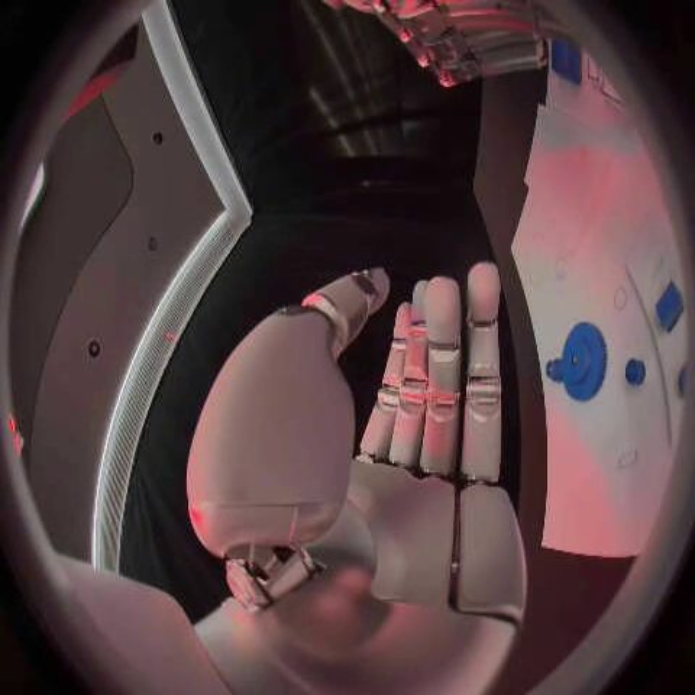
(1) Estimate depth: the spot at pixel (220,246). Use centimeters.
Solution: The camera is 107.5 cm from the spot at pixel (220,246).
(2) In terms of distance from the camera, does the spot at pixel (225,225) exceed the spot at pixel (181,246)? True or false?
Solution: True.
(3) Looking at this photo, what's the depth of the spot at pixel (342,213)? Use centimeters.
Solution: The spot at pixel (342,213) sits about 92.0 cm away.
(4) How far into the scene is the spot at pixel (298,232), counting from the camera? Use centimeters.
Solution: 97.0 cm or so.
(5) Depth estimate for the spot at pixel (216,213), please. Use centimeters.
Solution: Approximately 101.4 cm.
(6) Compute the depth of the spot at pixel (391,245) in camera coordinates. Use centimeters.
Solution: Roughly 74.3 cm from the viewpoint.
